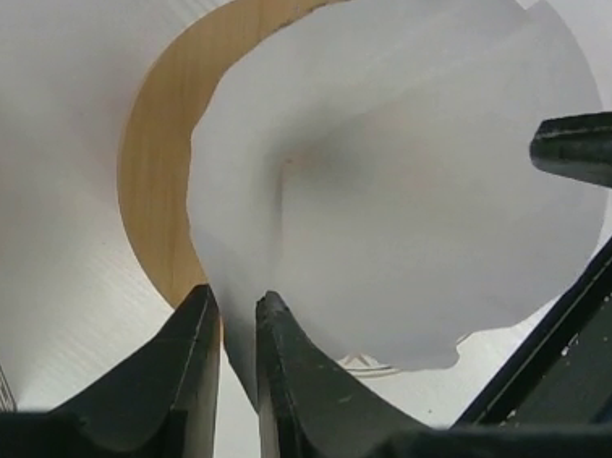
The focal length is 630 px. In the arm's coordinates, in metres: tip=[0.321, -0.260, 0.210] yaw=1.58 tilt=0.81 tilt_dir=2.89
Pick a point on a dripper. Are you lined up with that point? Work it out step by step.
Dripper: pixel (154, 161)
Spot straight below the gripper: (234, 299)
Gap right in the picture: about -0.012 m
Gap up in the picture: about 0.033 m
Picture right, in the arm's axes = (cos(yaw), sin(yaw)) = (cos(1.58), sin(1.58)) = (-0.009, 1.000)
Picture up, in the arm's axes = (-sin(yaw), cos(yaw)) = (-1.000, -0.009)
Move = gap right * picture right + gap up * picture up = -0.012 * (-0.009, 1.000) + 0.033 * (-1.000, -0.009) = (-0.033, -0.012) m
New position = tip + move = (0.321, -0.260) + (-0.033, -0.012) = (0.288, -0.272) m
Length of the move = sqrt((-0.033)^2 + (-0.012)^2) = 0.035 m
Lined up (within 0.02 m)? 0.035 >= 0.02, so no
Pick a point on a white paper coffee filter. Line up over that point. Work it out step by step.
White paper coffee filter: pixel (400, 169)
Spot straight below the gripper: (234, 299)
Gap right in the picture: about 0.047 m
Gap up in the picture: about 0.031 m
Picture right, in the arm's axes = (cos(yaw), sin(yaw)) = (cos(1.58), sin(1.58)) = (-0.009, 1.000)
Picture up, in the arm's axes = (-sin(yaw), cos(yaw)) = (-1.000, -0.009)
Move = gap right * picture right + gap up * picture up = 0.047 * (-0.009, 1.000) + 0.031 * (-1.000, -0.009) = (-0.031, 0.047) m
New position = tip + move = (0.321, -0.260) + (-0.031, 0.047) = (0.290, -0.213) m
Length of the move = sqrt((-0.031)^2 + 0.047^2) = 0.056 m
Lined up to begin with (within 0.02 m)? 0.056 >= 0.02, so no
